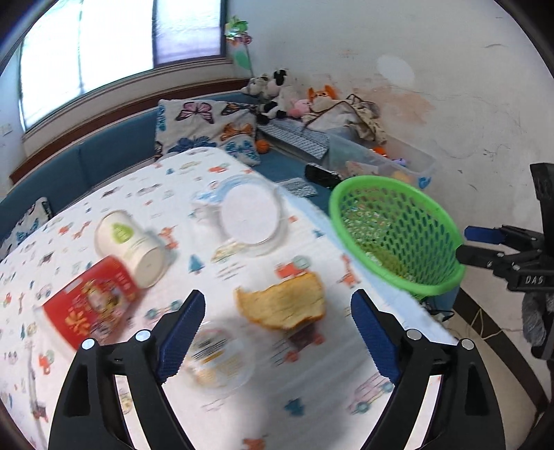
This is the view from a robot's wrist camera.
**How far does the camera sit from the spot at (221, 81)?
A. 50.1 centimetres
B. 31.3 centimetres
C. 128.5 centimetres
D. 80.2 centimetres**
C

**Using depth, how far is the spot at (286, 224) from the spot at (223, 274)?
A. 5.5 centimetres
B. 23.0 centimetres
C. 2.7 centimetres
D. 11.2 centimetres**
D

**Where along the depth axis is the spot at (182, 155), counting from the camera?
A. 68.8 centimetres
B. 48.0 centimetres**
B

**is the spot at (234, 268) more distant from the lens than the spot at (286, 224)
A. Yes
B. No**
B

**Guess how far the spot at (223, 274) is from the lens.
A. 11.3 centimetres
B. 23.6 centimetres**
B

